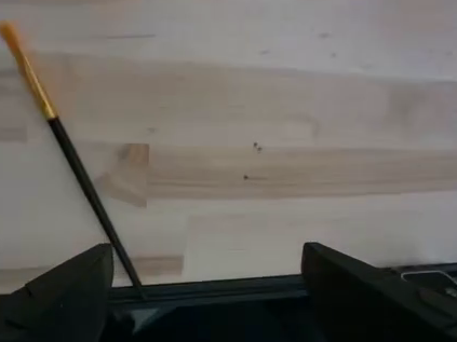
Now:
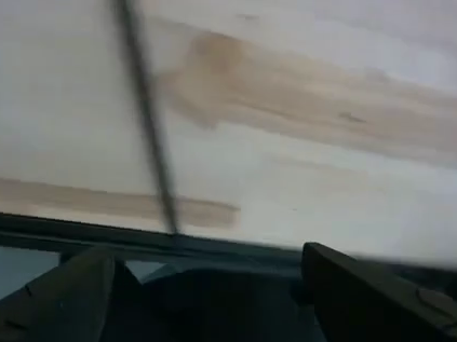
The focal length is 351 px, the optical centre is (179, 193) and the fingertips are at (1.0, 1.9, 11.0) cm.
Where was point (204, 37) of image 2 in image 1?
[122, 148]
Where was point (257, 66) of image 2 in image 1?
[167, 158]
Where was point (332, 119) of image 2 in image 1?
[238, 181]
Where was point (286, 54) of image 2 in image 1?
[186, 147]
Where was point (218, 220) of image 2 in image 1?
[168, 269]
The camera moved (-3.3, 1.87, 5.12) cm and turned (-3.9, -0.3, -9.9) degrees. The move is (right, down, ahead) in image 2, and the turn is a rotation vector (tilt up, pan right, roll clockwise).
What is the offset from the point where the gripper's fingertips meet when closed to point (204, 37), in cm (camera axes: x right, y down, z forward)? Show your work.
Same point in image 1: (122, 148)
Lens distortion: small
Without the rotation = (122, 148) rotated by (3.9, 0.3, 9.9) degrees = (134, 114)
Parallax in y = 114 - 37 = 77 px
Pixels from centre = 114 - 193 = -79 px
Depth = (focal length × move down - pixels from centre × move ahead) / parallax = (351 × 1.87 - (-79) × 5.12) / 77 = (656.37 - (-404.48)) / 77 = 1060.85 / 77 = 13.8 cm
Right of the camera = (x - centre x) × depth / focal length = (204 - 179) × 13.8 / 351 = 1.0 cm
Down from the camera = (y - centre y) × depth / focal length = (37 - 193) × 13.8 / 351 = -6.1 cm
From the fingertips = (right, down, depth) - fingertips = (1.0, -6.1, 13.8) - (1.0, 1.9, 11.0) = (0.0, -8.0, 2.8) cm
Between the fingers? no
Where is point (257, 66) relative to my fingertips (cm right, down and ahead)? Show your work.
Same point in image 1: (167, 158)
Lens distortion: small
Without the rotation = (167, 158) rotated by (3.9, 0.3, 9.9) degrees = (177, 132)
Parallax in x = 177 - 257 = -80 px
Pixels from centre = 177 - 179 = -2 px
Depth = (focal length × move right - pixels from centre × move ahead) / parallax = (351 × (-3.3) - (-2) × 5.12) / (-80) = (-1158.3 - (-10.24)) / (-80) = -1148.06 / (-80) = 14.4 cm
Right of the camera = (x - centre x) × depth / focal length = (257 - 179) × 14.4 / 351 = 3.2 cm
Down from the camera = (y - centre y) × depth / focal length = (66 - 193) × 14.4 / 351 = -5.2 cm
From the fingertips = (right, down, depth) - fingertips = (3.2, -5.2, 14.4) - (1.0, 1.9, 11.0) = (2.2, -7.1, 3.4) cm
Between the fingers? no
